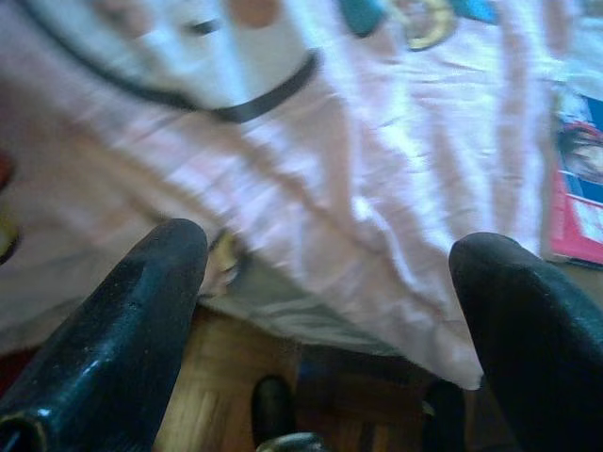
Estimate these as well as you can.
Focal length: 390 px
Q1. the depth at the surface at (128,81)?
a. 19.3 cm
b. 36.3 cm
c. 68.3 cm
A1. a.

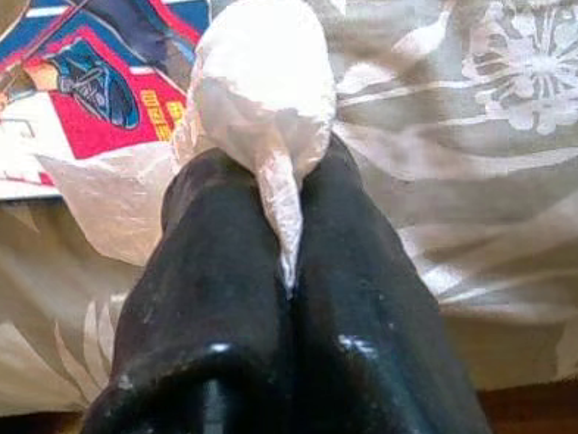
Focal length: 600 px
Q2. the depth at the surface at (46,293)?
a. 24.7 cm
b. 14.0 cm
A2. a.

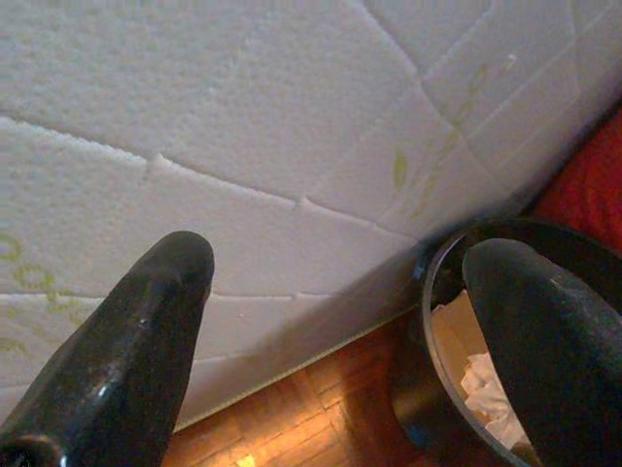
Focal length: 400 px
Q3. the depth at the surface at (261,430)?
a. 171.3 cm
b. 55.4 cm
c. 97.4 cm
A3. b.

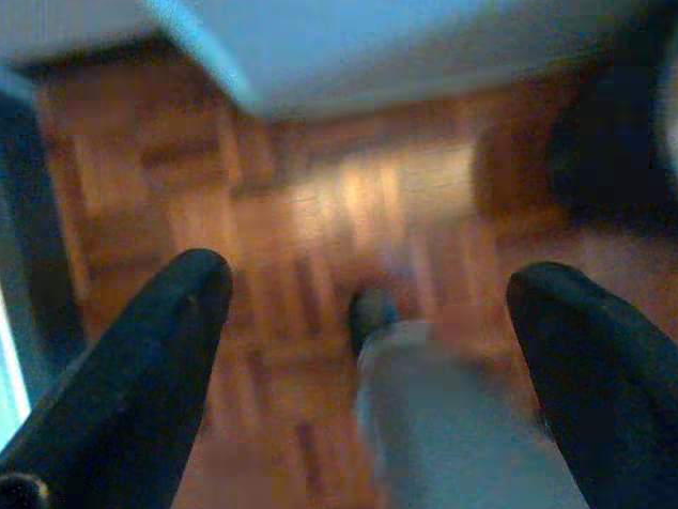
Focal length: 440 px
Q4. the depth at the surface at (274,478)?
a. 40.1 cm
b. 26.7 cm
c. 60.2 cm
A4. c.

